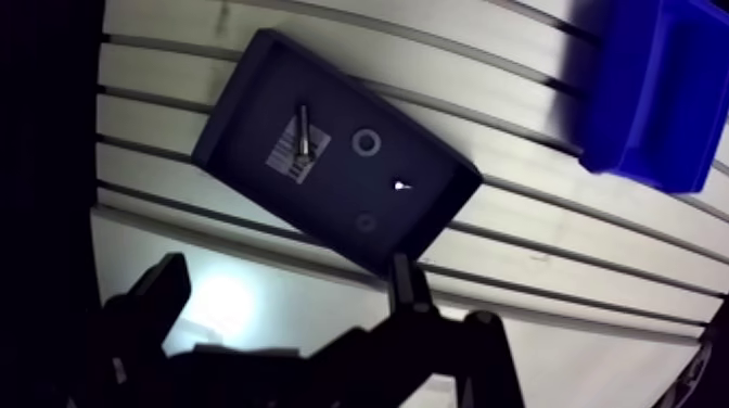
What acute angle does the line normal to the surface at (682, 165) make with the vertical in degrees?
83°
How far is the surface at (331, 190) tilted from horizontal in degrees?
1°
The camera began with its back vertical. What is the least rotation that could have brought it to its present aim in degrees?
65°
